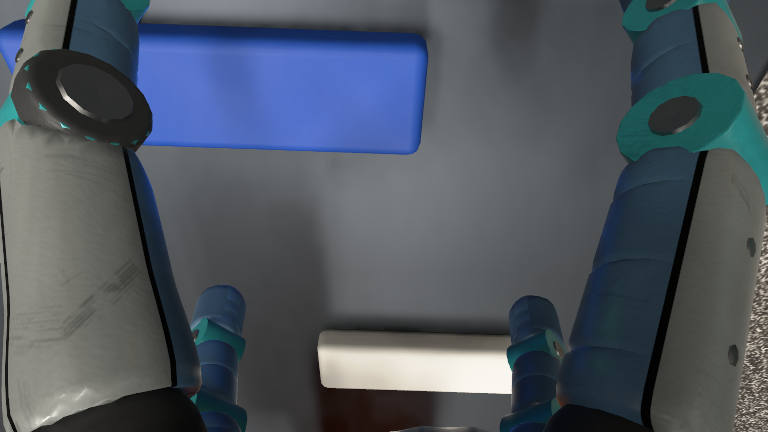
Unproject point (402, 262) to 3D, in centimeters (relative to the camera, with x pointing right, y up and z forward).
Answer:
(1.0, -2.5, 25.3)

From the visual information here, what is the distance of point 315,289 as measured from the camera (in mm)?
269

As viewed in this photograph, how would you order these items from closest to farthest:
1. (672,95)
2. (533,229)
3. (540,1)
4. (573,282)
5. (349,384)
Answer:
(672,95) < (540,1) < (533,229) < (573,282) < (349,384)

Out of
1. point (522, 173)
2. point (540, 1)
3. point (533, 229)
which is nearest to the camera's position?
point (540, 1)

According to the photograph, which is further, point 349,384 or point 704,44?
point 349,384

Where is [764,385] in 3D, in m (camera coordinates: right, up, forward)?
(1.535, -0.684, 1.915)

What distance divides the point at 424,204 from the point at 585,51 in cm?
9.3

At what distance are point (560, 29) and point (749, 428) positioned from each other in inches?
107.95

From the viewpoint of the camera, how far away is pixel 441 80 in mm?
186

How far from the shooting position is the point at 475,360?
280 mm

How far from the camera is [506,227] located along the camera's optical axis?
23.5 centimetres

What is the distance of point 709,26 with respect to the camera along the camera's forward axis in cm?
6.6

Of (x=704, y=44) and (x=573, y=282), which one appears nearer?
(x=704, y=44)

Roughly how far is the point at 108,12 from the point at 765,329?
7.108 ft

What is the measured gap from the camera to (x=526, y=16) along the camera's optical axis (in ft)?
0.556

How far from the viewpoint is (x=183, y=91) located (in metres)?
0.171

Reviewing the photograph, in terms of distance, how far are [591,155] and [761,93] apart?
1216mm

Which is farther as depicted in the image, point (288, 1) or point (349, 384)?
point (349, 384)

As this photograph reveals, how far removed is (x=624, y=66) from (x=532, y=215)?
78 millimetres

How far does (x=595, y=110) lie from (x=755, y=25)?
58 millimetres

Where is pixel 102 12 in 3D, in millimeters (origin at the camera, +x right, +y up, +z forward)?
(-41, 29, 69)

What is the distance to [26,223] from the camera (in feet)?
0.161

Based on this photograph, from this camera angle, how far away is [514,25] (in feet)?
0.563
